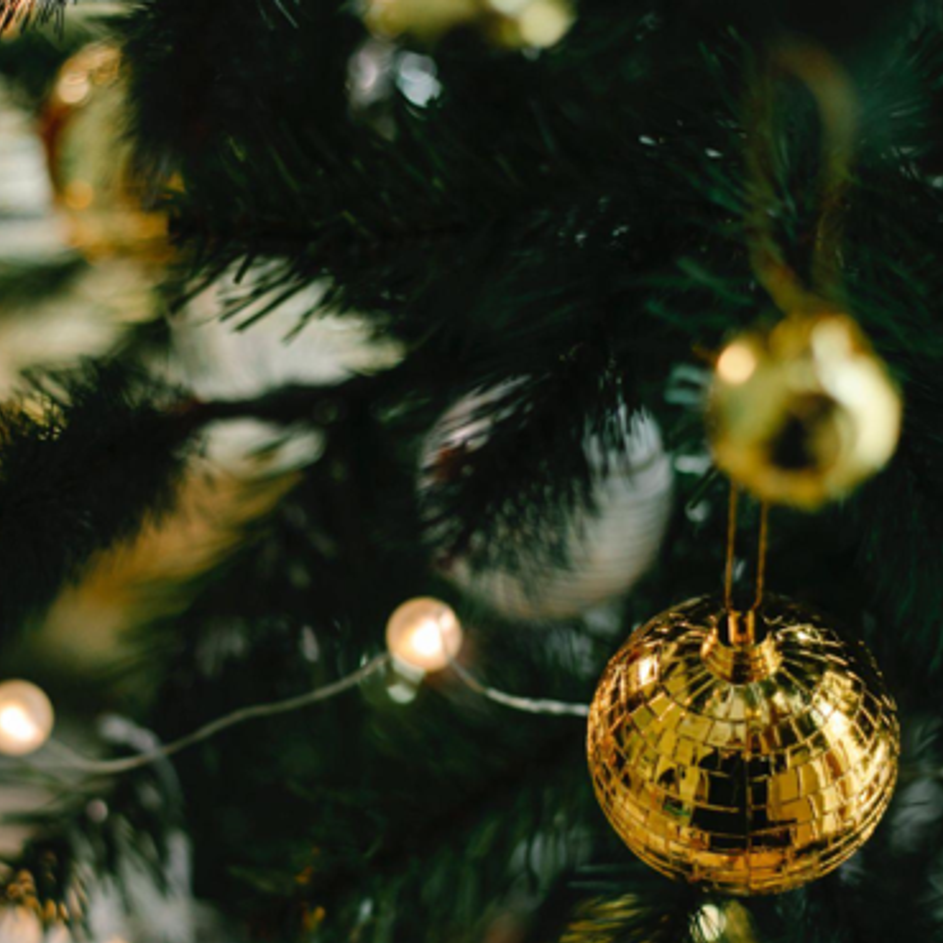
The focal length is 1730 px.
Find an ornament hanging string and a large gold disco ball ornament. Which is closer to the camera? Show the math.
Ornament hanging string: pixel (826, 182), depth ≈ 29.4 cm
Large gold disco ball ornament: pixel (742, 747), depth ≈ 33.2 cm
Depths: 29.4 < 33.2
Closer: ornament hanging string
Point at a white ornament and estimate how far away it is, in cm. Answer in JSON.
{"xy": [591, 530], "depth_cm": 51.7}
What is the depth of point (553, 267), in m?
0.36
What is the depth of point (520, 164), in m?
0.37
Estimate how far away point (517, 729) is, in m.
0.42
